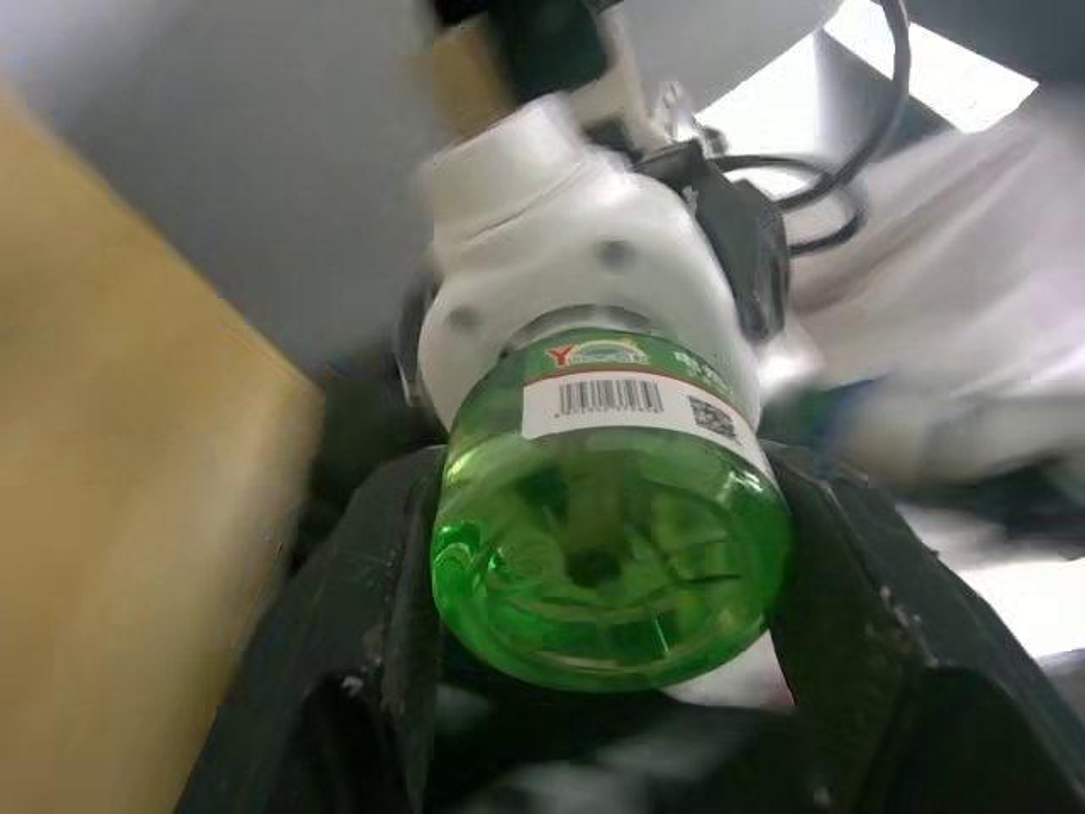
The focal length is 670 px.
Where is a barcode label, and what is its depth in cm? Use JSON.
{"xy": [604, 394], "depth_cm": 7.4}
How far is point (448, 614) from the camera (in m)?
0.077
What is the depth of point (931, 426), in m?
0.294
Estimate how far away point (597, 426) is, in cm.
6.9
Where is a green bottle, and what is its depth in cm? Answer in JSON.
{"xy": [612, 535], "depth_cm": 7.2}
